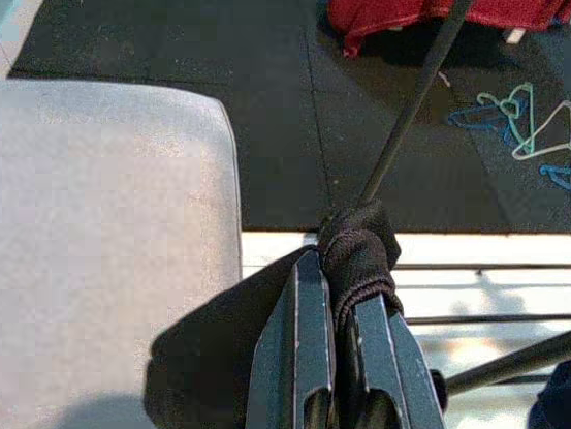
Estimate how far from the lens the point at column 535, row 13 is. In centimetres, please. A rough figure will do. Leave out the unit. 114
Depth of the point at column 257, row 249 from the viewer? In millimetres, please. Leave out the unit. 878
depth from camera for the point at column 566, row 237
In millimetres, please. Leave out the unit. 1051
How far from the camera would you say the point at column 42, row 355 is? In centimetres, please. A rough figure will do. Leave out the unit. 39
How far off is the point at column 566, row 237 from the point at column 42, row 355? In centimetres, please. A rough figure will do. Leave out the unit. 116
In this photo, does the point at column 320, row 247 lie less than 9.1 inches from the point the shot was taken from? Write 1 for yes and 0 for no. 1
